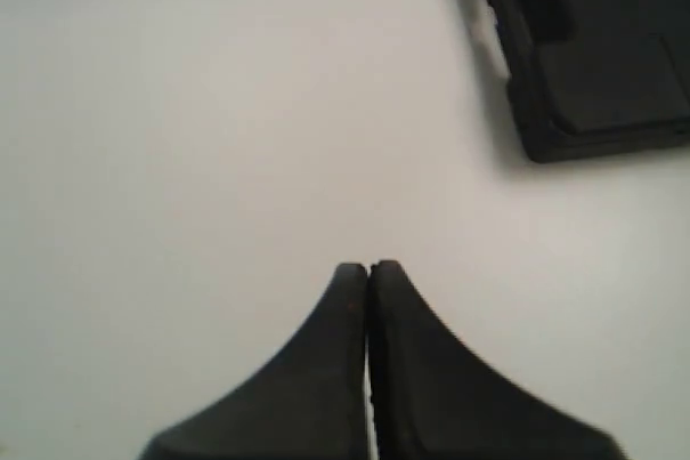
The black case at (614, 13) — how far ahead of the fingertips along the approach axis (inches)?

14.4 inches

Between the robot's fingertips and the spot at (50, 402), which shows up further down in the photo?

the spot at (50, 402)

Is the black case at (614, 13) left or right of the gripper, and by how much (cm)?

19.8 centimeters to the right

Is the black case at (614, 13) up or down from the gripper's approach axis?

up

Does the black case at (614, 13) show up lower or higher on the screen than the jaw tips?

higher

